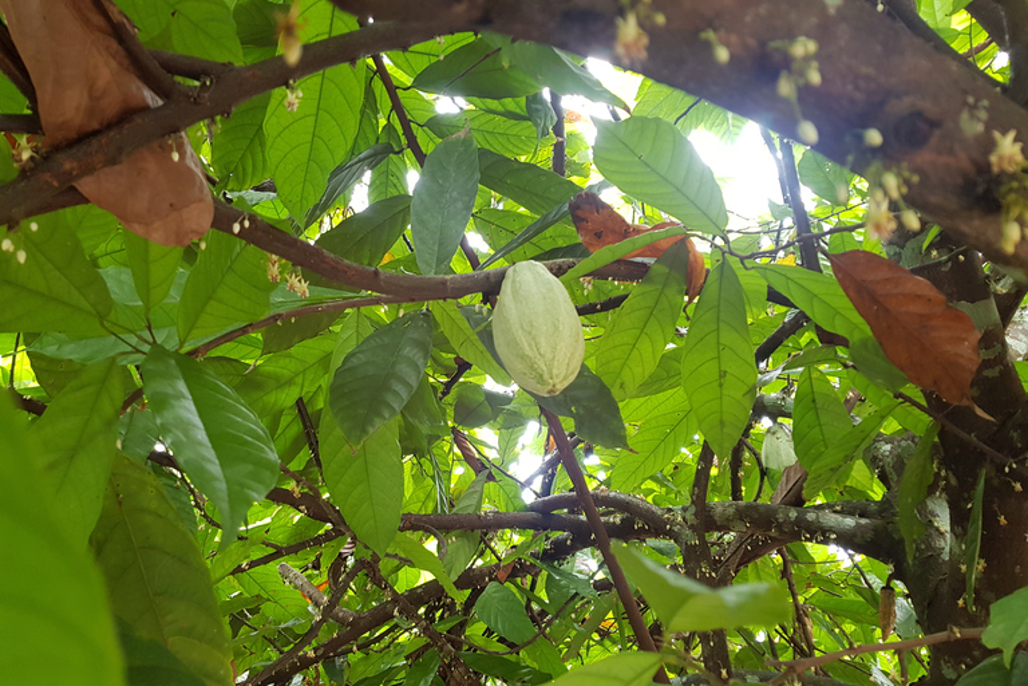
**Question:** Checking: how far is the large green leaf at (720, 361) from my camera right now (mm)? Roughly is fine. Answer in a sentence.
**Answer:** Measured from the camera, the large green leaf at (720, 361) is 794 millimeters away.

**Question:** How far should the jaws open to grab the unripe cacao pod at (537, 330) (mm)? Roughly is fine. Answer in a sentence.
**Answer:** A gripper closing on the unripe cacao pod at (537, 330) needs an opening of about 87 millimeters.

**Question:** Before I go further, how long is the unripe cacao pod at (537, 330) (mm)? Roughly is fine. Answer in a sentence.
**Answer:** The longest measurement of the unripe cacao pod at (537, 330) is around 134 millimeters.

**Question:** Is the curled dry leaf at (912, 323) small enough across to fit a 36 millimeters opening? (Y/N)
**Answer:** N

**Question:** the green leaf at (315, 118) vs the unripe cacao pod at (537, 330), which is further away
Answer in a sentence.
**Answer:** Depth comparison of the green leaf at (315, 118) and the unripe cacao pod at (537, 330): the farther is the green leaf.

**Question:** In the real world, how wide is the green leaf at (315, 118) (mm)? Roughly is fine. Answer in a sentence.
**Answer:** A gripper closing on the green leaf at (315, 118) needs an opening of about 102 millimeters.

